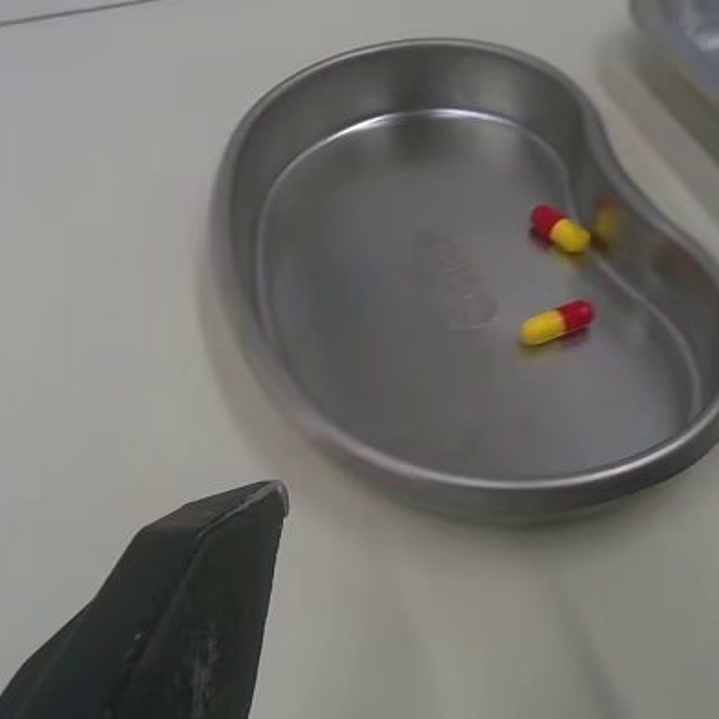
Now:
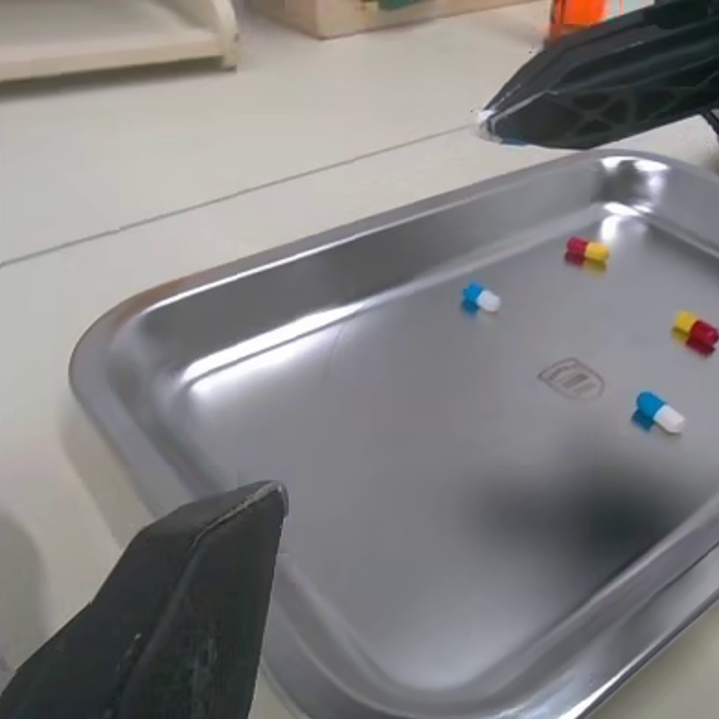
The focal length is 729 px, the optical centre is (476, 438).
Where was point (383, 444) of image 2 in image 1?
out of view
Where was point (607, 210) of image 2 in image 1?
out of view
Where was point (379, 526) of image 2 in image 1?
out of view
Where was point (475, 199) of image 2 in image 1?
out of view
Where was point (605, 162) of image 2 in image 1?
out of view
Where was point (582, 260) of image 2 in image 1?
out of view
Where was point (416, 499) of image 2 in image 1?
out of view
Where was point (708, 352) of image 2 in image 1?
out of view
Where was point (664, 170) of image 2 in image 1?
out of view
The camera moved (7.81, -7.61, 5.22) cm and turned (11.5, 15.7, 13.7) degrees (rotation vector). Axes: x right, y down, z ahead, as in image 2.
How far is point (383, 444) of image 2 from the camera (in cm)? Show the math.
Match in image 1: out of view, so can't triangulate
Depth ~ 24.3 cm
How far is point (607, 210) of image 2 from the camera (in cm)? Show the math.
Match in image 1: out of view, so can't triangulate
Depth ~ 37.7 cm
